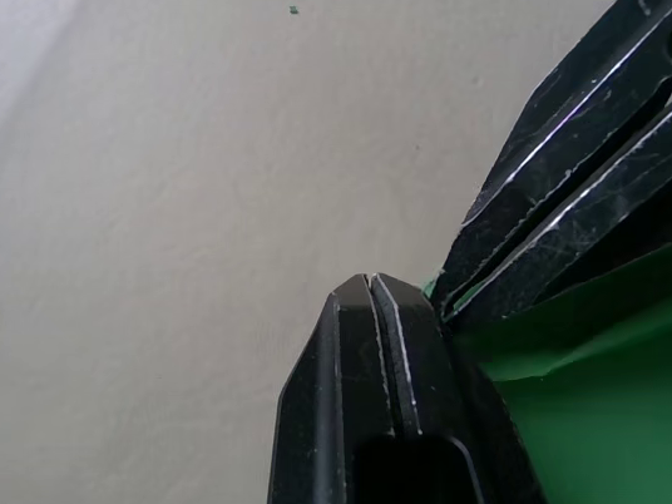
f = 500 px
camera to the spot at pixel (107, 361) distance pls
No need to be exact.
4 inches
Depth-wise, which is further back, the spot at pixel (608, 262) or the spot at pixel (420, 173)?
the spot at pixel (420, 173)
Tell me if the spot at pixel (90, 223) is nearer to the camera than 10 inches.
yes
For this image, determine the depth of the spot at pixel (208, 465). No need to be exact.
3 inches
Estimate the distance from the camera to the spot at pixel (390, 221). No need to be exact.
4 inches
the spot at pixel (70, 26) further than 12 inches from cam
no
